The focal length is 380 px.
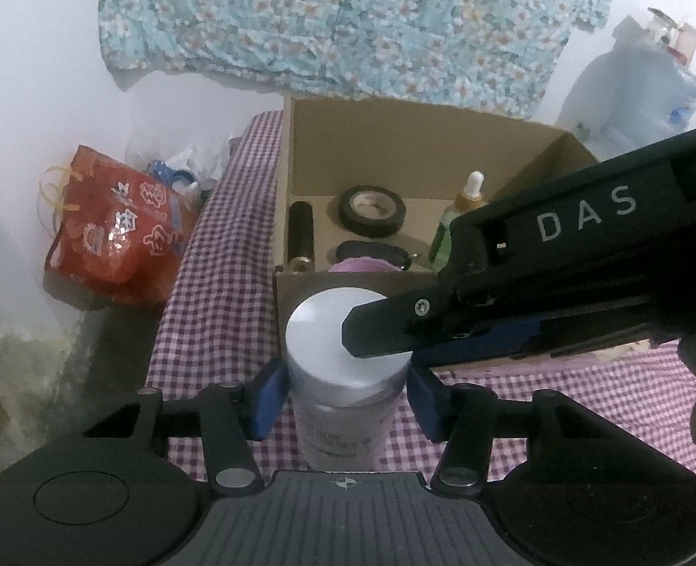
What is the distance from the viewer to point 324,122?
31.5 centimetres

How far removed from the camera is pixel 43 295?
605mm

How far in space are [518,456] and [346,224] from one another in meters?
0.241

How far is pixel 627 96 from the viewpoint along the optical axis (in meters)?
0.744

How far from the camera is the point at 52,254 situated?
0.512 metres

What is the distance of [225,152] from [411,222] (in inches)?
29.10

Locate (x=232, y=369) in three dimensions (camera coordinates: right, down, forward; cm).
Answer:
(-7.7, 5.8, 24.0)

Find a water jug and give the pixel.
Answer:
(629, 94)

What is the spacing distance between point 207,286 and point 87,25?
2.741 ft

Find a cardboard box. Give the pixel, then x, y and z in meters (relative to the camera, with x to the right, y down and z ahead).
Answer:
[417,149], at (0.067, -0.128, 0.345)

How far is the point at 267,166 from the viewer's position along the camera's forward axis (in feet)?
1.319

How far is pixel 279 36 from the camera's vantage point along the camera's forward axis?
0.758m

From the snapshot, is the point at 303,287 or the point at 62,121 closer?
the point at 303,287

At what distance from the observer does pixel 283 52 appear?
0.791m

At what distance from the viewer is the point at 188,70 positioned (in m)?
0.811

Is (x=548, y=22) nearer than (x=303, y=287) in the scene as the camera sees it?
No

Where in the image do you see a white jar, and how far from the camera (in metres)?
[318,351], 0.122 metres

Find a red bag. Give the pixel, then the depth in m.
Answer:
(115, 230), 0.582 m

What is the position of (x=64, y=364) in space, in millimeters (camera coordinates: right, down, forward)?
(-639, 186, 662)

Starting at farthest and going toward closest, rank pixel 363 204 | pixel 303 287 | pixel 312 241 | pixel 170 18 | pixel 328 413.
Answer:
1. pixel 170 18
2. pixel 363 204
3. pixel 312 241
4. pixel 303 287
5. pixel 328 413

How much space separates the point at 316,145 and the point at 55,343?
2.632 ft
